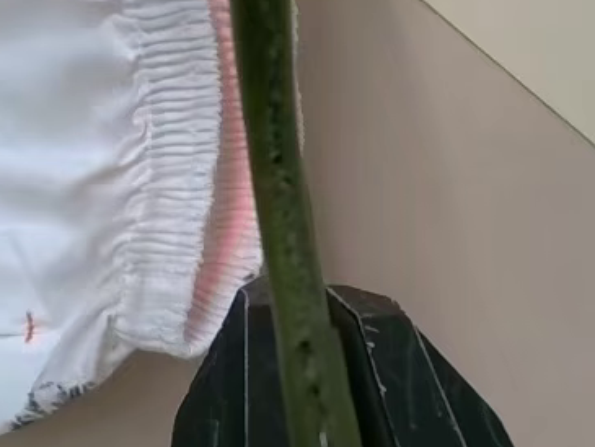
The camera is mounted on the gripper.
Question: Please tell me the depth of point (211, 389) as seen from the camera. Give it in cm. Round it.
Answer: 7

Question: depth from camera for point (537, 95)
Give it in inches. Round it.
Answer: 11

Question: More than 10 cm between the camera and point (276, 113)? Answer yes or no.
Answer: no

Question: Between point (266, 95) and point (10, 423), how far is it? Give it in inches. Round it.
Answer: 6

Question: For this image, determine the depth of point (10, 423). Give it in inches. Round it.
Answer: 7

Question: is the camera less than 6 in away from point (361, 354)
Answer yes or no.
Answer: yes

